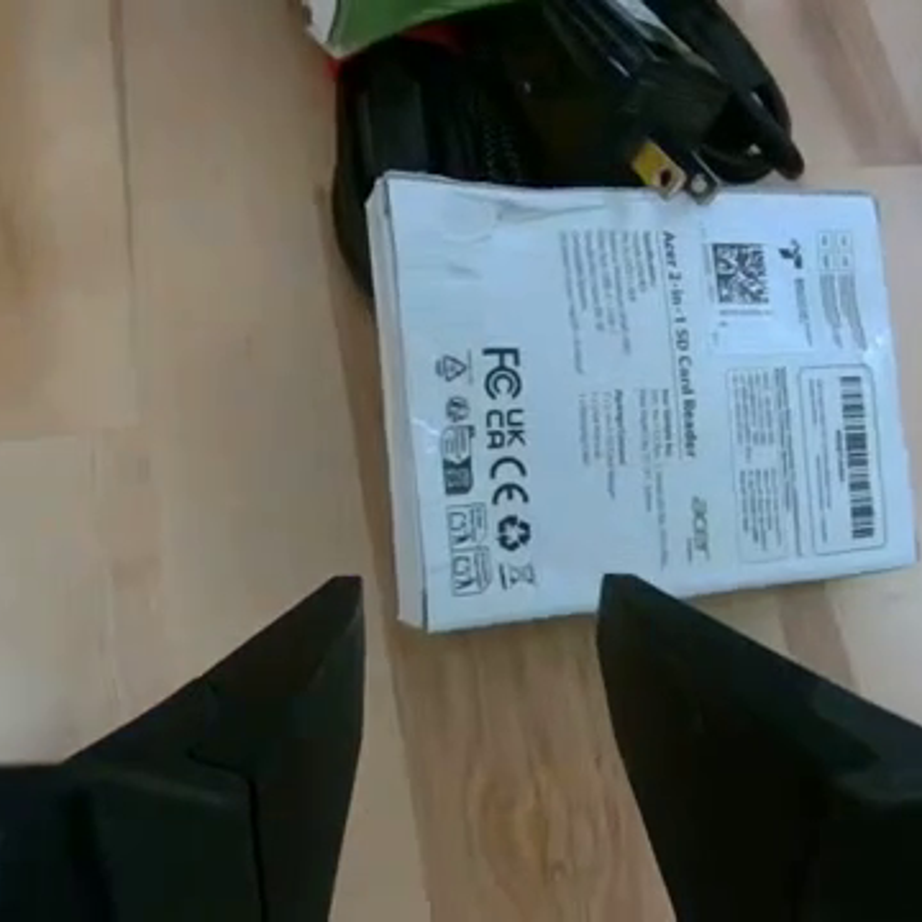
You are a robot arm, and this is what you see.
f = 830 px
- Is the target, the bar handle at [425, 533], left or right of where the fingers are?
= not in this picture
- Tool tip moves 0.1m along its heading. Still short of the white card at [641, 385] afterwards? True or false?
= false
